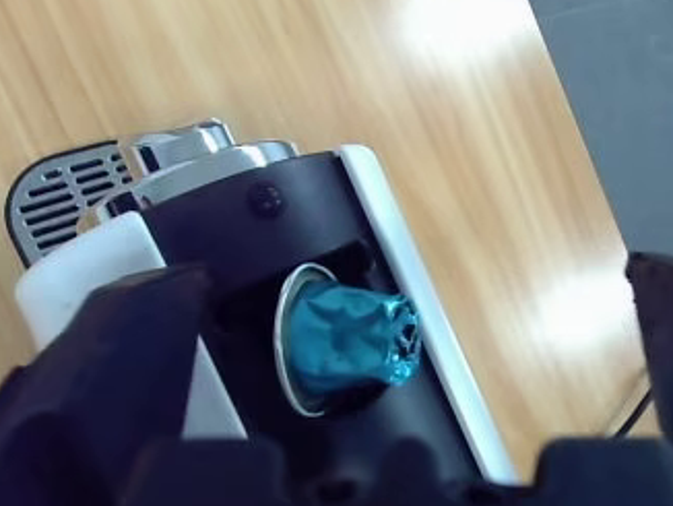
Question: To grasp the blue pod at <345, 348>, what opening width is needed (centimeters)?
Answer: 3.4

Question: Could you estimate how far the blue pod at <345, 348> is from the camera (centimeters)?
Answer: 13.6

